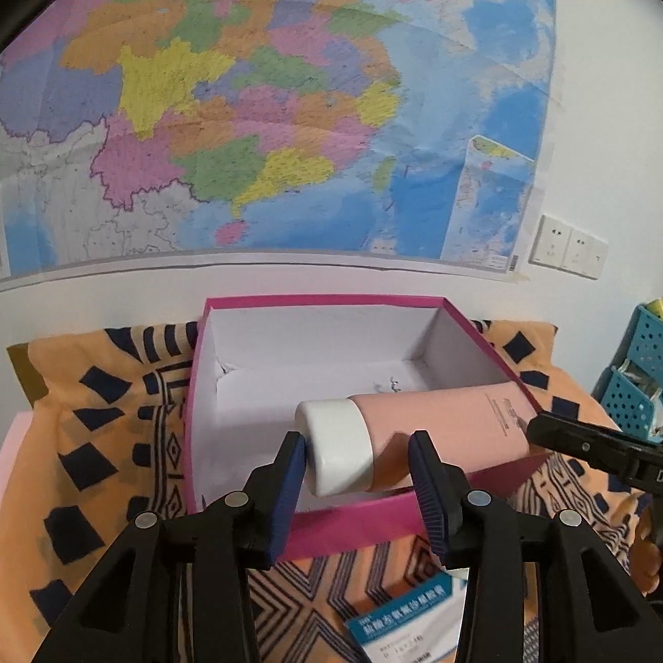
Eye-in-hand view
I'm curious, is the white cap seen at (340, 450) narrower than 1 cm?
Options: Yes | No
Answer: No
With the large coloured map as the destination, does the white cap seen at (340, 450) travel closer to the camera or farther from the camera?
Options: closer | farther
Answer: farther
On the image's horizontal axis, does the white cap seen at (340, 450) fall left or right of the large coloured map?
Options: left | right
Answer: right
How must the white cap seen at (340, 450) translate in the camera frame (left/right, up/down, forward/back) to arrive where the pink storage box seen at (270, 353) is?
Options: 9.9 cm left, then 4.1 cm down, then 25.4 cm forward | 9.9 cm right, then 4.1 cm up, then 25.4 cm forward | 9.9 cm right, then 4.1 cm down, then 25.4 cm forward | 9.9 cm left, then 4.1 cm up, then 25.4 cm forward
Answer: 9.9 cm left, then 4.1 cm up, then 25.4 cm forward
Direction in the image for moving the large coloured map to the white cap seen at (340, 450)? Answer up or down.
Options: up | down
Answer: down
